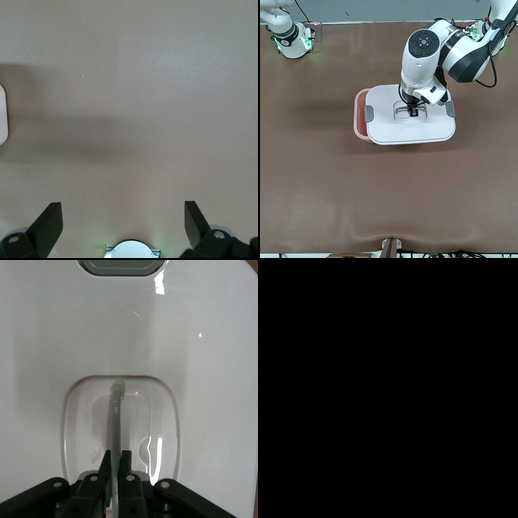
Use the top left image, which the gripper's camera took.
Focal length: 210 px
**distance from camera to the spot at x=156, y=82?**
58.1 cm

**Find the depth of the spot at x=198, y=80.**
57.3 cm

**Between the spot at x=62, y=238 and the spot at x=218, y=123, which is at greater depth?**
the spot at x=62, y=238

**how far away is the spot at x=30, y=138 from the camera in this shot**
63.7 cm

